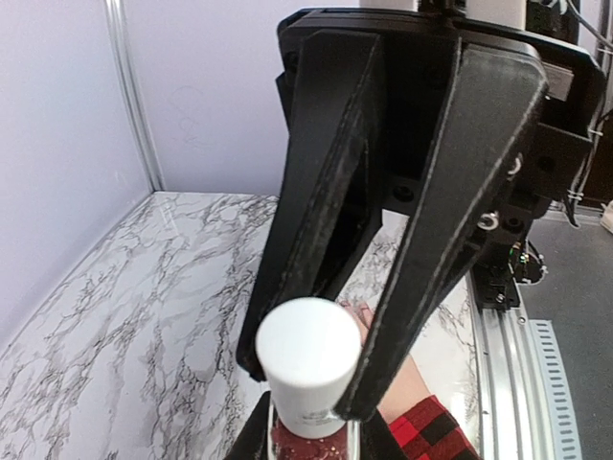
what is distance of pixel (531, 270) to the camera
about 0.447 metres
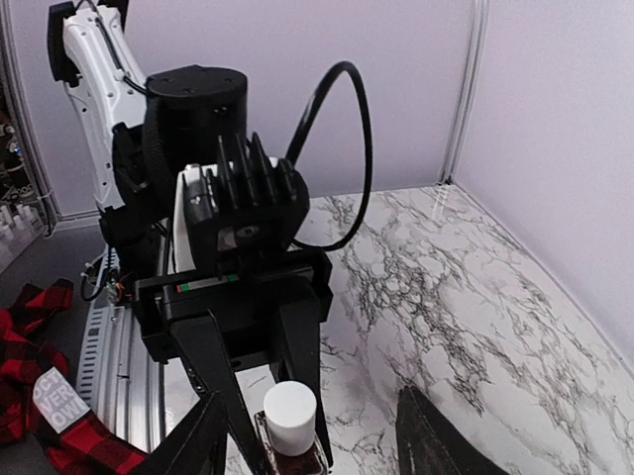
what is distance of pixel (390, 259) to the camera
about 0.600 metres
